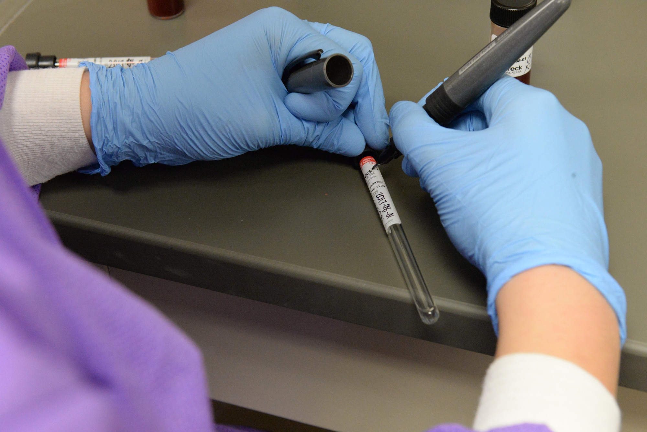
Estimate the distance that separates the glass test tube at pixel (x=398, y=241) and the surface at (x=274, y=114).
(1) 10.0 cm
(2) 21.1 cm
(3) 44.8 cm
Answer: 1
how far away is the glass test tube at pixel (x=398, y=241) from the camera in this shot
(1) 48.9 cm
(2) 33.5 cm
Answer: 2
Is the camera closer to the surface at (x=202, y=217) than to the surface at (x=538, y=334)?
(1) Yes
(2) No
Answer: 2
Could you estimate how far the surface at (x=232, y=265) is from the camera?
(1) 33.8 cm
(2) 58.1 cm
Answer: 1
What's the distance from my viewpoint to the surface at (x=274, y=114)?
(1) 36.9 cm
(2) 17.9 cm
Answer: 1
